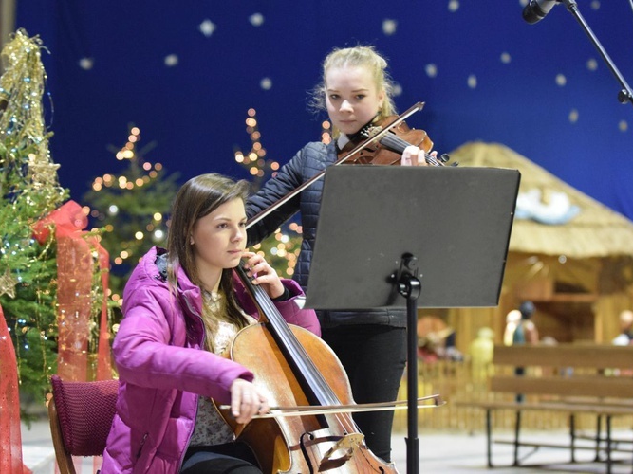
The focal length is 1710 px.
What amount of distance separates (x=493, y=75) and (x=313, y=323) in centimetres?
1454

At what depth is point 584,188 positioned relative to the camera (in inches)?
817

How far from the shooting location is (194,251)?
3.98m

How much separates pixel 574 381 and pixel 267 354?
315 inches

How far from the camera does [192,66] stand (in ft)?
49.6

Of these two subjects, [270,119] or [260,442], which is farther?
[270,119]

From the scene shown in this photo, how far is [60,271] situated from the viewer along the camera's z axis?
6.48m

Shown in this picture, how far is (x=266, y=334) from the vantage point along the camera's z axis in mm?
3929

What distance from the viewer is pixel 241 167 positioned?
50.7 feet

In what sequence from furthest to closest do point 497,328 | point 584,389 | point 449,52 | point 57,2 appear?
point 497,328 → point 449,52 → point 57,2 → point 584,389

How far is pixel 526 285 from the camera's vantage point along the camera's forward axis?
22562mm

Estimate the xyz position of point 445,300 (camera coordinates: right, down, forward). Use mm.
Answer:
(283, 140, 3740)

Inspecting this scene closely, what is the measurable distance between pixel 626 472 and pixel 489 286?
735 centimetres

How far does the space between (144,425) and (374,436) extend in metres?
1.00

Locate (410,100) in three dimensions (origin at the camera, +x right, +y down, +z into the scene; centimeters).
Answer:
(85, -123, 1542)

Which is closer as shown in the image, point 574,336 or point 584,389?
point 584,389

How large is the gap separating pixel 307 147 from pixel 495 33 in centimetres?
1315

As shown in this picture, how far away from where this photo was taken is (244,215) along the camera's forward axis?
3981 mm

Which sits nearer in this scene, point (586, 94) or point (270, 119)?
point (270, 119)

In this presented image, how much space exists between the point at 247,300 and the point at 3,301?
2206 millimetres

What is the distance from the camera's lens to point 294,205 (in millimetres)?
4820

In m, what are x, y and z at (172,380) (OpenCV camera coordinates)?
(-0.28, 0.28, 3.33)

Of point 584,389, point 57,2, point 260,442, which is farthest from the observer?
point 57,2
